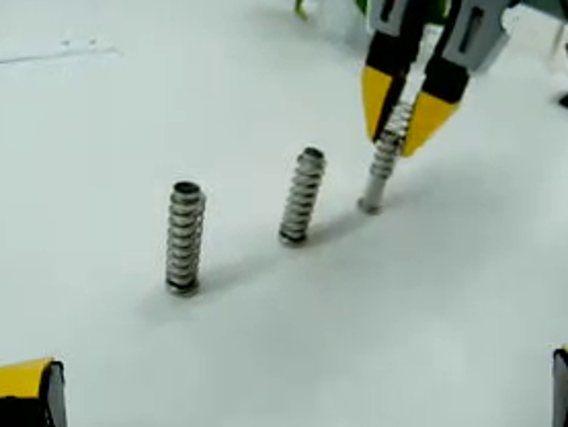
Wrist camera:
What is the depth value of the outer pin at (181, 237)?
18.7 centimetres

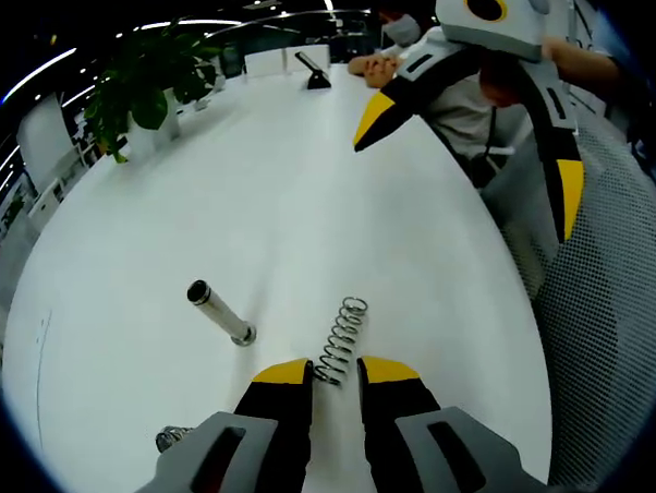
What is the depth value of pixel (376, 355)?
12.6 centimetres

